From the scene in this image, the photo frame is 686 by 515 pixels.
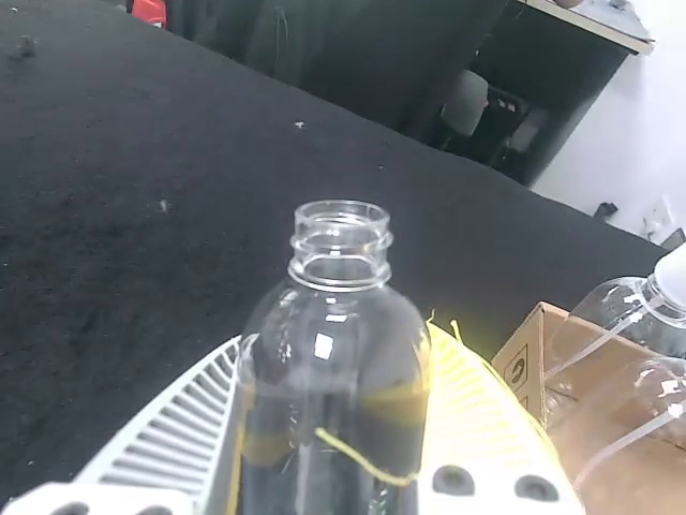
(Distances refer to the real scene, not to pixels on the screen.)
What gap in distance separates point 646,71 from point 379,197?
1.504 metres

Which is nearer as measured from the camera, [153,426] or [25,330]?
[153,426]

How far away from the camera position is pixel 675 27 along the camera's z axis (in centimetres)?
136.9

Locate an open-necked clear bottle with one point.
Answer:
[331, 365]

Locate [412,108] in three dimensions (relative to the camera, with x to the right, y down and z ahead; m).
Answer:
(0.113, -0.196, 0.673)

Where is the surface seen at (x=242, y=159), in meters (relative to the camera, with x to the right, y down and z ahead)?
(-0.060, -0.064, 0.338)

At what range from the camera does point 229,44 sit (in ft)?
2.053

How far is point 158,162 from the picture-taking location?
312 millimetres

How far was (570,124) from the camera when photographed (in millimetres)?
1456

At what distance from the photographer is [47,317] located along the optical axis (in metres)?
0.224

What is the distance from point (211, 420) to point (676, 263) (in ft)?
0.550

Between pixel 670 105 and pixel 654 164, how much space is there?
170 millimetres

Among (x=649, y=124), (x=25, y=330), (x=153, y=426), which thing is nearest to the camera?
(x=153, y=426)

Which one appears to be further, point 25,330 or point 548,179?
point 548,179

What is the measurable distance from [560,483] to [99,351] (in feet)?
0.653

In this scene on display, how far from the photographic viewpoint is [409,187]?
0.373 m

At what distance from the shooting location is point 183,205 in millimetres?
294

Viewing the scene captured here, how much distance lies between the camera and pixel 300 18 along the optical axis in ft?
1.890
